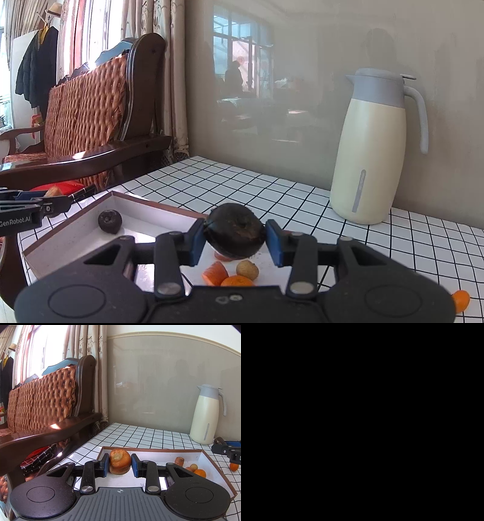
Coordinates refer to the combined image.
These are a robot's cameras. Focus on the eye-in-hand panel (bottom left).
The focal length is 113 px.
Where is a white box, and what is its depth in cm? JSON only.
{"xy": [202, 456], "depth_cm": 28.4}
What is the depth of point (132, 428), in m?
0.57
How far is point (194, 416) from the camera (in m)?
0.44
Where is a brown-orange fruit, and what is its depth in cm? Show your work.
Location: (120, 463)
Edge pixels: (120, 475), (120, 448)
Size in pixels = 475 - 448 = 27 px
Physical size ~ 3.4 cm
Depth = focal length * physical size / size in pixels = 113 * 3.4 / 27 = 14.2 cm
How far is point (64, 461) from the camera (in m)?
0.30
